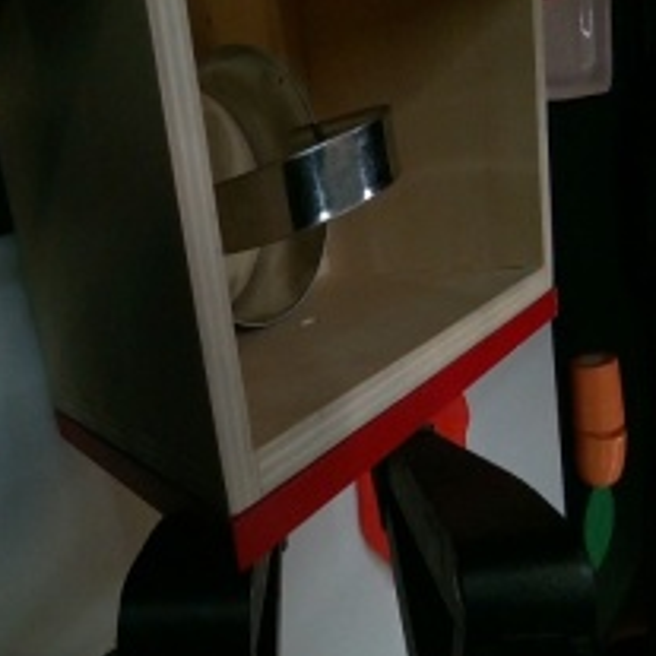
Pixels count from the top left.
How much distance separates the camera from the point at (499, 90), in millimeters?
142 mm

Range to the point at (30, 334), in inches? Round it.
6 in

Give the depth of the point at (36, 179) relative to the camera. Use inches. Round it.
5 in

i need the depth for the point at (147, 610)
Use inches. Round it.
3 in

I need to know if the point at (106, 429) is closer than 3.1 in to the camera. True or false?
false

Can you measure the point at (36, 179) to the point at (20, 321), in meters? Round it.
0.05 m

